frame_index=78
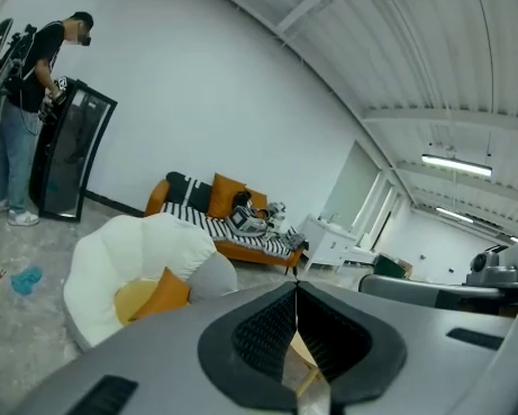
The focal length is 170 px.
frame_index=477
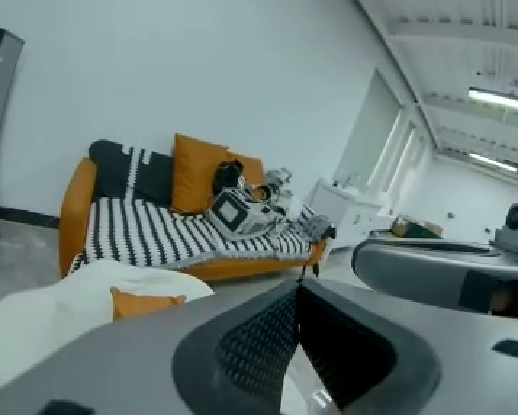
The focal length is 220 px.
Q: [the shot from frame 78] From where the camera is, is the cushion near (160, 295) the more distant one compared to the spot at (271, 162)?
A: No
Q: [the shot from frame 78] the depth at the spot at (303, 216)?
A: 2.75m
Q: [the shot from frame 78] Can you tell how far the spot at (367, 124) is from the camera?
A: 2.43m
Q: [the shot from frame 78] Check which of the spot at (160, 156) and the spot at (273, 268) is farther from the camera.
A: The spot at (273, 268)
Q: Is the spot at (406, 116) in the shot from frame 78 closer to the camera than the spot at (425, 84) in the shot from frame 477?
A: Yes
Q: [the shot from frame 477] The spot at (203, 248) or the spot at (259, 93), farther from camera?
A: The spot at (259, 93)
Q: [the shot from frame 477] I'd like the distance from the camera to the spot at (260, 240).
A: 1.44m
